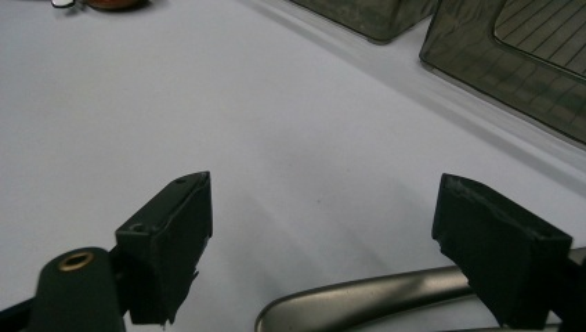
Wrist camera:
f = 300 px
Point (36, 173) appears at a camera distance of fifteen centimetres.
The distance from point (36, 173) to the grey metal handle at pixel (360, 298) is seventeen centimetres.
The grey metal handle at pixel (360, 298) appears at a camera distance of eleven centimetres.
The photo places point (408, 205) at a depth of fourteen centimetres.
